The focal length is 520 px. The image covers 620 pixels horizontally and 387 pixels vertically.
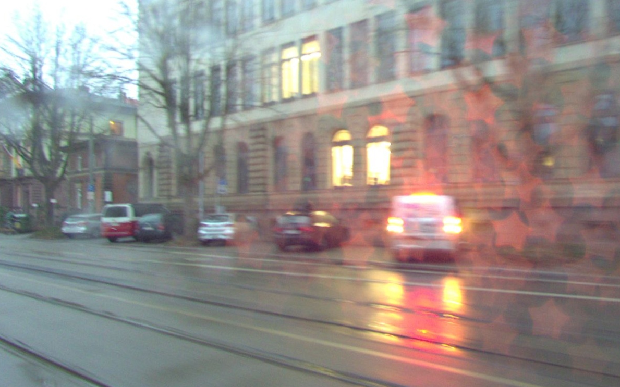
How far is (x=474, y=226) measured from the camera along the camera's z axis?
20106 millimetres

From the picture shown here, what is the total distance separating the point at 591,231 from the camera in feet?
56.5

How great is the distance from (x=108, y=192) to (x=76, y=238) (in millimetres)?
13845

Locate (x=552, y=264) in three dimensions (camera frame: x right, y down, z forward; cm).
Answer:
(602, 170, 1234)

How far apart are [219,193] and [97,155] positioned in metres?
15.9

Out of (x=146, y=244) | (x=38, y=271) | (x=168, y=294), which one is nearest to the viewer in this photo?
(x=168, y=294)

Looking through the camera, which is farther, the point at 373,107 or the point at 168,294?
the point at 373,107

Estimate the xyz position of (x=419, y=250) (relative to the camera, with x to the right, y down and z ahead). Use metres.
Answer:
(3.11, 1.56, 14.46)

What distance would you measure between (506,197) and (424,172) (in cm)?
403

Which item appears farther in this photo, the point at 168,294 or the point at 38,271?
the point at 38,271

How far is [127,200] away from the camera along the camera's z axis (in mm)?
46774

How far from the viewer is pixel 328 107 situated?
1031 inches

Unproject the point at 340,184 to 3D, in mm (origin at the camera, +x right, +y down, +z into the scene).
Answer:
(1599, -455, 26251)

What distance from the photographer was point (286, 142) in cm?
2839

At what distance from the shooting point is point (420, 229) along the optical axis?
1442cm

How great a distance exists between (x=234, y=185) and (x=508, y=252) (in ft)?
63.6

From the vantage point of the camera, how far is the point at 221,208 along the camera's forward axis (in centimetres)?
3211

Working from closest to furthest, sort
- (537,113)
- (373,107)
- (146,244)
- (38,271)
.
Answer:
(537,113) < (38,271) < (373,107) < (146,244)

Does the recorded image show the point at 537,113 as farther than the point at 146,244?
No

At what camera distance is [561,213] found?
17.7 m

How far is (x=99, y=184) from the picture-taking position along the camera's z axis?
151 ft

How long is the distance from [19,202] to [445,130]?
164 ft

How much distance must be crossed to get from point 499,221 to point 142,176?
29318 mm
